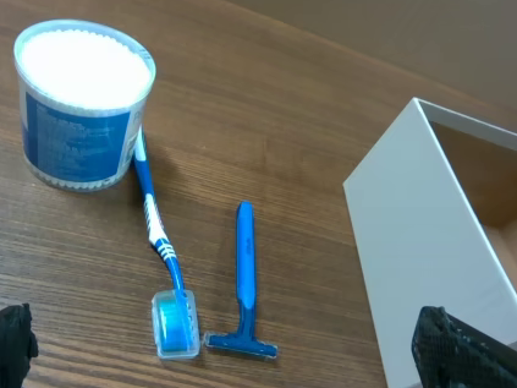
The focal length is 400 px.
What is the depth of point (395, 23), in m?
0.570
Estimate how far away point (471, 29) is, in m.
0.567
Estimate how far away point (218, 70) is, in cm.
43.0
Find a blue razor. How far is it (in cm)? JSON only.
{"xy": [240, 342], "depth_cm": 23.0}
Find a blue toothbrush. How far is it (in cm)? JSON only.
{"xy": [174, 312], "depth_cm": 22.7}
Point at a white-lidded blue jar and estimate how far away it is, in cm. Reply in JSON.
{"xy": [84, 67], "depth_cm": 23.2}
